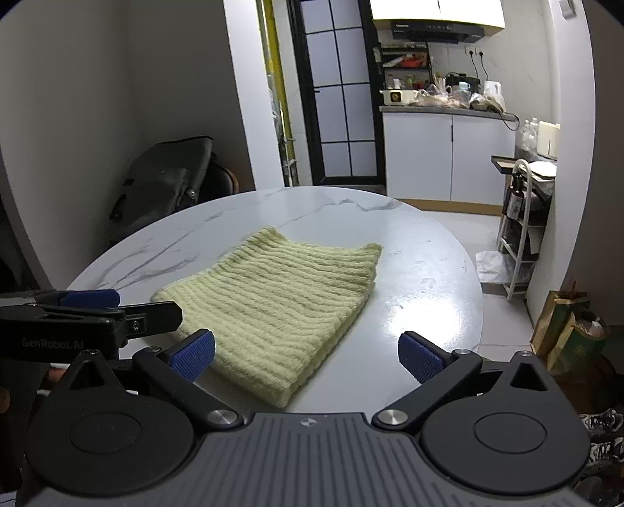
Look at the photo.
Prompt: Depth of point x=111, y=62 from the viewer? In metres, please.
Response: In camera coordinates, point x=111, y=62 has a depth of 0.682m.

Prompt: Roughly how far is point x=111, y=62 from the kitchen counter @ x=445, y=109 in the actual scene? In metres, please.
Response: Straight-line distance, point x=111, y=62 to the kitchen counter @ x=445, y=109: 1.853m.

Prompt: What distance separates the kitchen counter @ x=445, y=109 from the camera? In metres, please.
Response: The camera is separated from the kitchen counter @ x=445, y=109 by 1.541m.

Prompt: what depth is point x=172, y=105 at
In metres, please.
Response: Along the camera's viewing axis, point x=172, y=105 is 0.836m out.

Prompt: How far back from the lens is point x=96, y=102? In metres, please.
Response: As far as I can tell, point x=96, y=102 is 0.689m from the camera.

